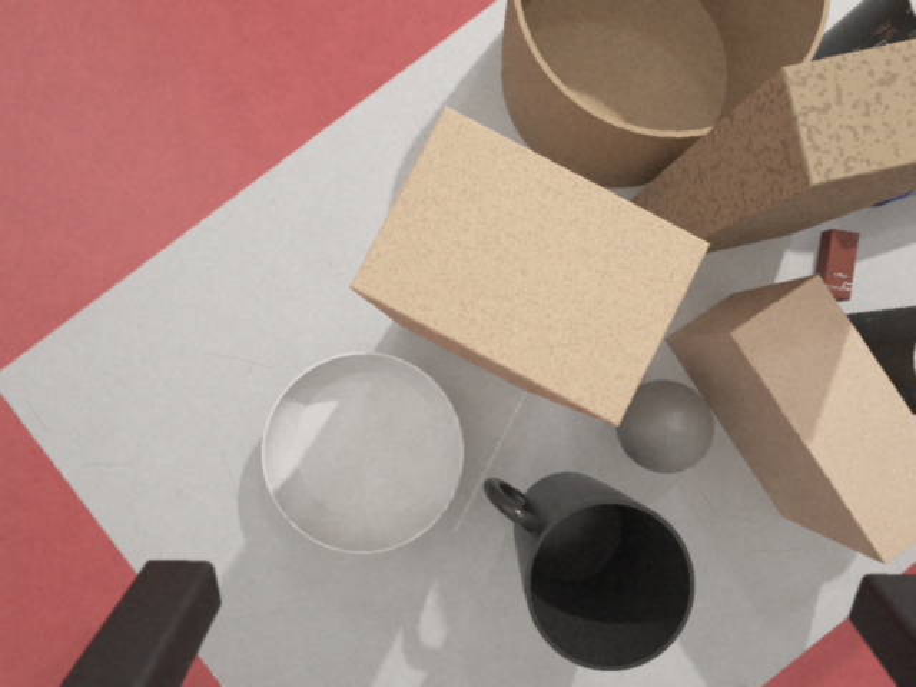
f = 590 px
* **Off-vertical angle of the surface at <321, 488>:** 90 degrees
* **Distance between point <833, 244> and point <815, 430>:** 17.7 centimetres
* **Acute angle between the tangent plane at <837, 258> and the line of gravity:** 90 degrees
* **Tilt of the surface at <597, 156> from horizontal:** 88 degrees
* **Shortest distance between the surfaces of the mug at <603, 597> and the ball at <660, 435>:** 2.4 centimetres
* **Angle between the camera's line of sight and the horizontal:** 88 degrees
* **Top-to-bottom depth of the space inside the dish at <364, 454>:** 3.1 centimetres
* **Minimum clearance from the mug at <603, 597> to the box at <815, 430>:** 9.4 centimetres
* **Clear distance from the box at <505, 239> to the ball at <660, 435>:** 6.2 centimetres
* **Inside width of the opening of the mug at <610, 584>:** 9.2 centimetres
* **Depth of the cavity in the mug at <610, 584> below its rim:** 11.3 centimetres
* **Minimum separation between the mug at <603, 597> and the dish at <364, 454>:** 1.9 centimetres
